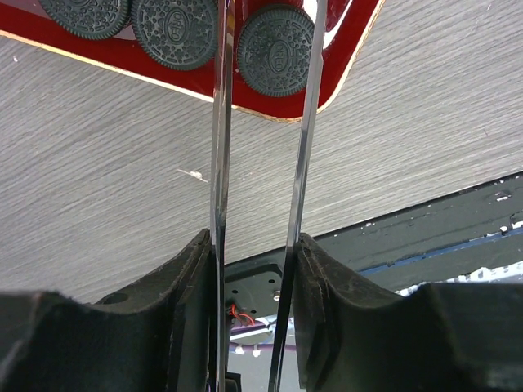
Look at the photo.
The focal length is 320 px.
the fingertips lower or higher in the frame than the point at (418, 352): higher
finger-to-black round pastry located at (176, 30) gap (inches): 4.4
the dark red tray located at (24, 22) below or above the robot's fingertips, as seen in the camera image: above
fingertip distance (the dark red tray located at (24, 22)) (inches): 6.3
